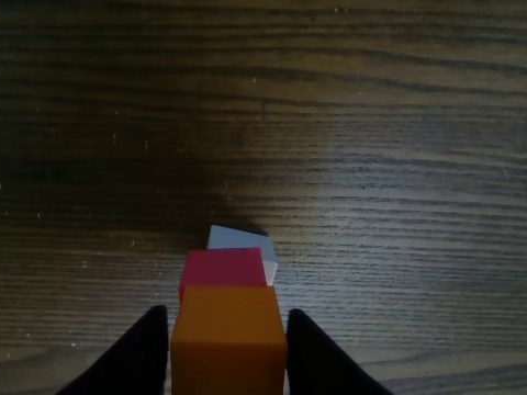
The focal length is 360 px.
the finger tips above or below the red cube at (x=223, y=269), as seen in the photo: Below.
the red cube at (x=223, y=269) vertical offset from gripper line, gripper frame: 0.5 cm up.
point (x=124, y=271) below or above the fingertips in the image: Above.
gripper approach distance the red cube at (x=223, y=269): 2.0 cm.
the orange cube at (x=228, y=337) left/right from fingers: 0.2 cm right.
